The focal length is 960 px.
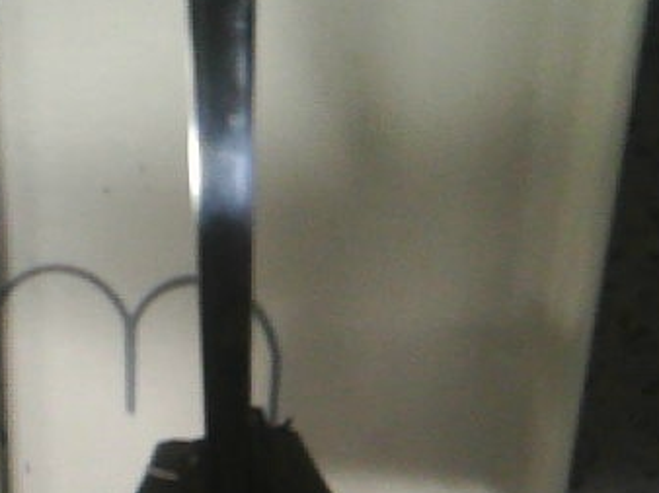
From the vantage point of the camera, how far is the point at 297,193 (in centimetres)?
13.4

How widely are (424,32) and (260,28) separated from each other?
21 millimetres

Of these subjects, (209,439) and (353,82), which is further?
(353,82)

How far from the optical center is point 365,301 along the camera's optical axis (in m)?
0.138

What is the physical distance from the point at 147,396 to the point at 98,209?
31 mm

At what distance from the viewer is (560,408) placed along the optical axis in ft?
0.459

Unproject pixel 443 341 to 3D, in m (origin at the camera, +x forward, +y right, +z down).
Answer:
(0.139, 0.016, 0.014)

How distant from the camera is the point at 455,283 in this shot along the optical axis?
5.34 inches

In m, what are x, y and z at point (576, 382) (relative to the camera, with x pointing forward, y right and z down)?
(0.138, 0.034, 0.019)

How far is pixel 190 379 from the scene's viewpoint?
14.5 centimetres

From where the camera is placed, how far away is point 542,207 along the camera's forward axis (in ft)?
0.423

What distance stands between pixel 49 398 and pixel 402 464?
0.183 ft

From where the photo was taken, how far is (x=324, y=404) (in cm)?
14.4

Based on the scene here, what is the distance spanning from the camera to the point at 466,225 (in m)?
0.133

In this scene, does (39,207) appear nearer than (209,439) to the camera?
No

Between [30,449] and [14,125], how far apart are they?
54mm

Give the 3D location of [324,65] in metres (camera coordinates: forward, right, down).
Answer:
(0.129, -0.001, -0.024)

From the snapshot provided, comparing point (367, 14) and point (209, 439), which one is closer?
point (209, 439)

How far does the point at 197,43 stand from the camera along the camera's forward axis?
8.0cm

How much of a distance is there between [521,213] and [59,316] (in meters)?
0.070
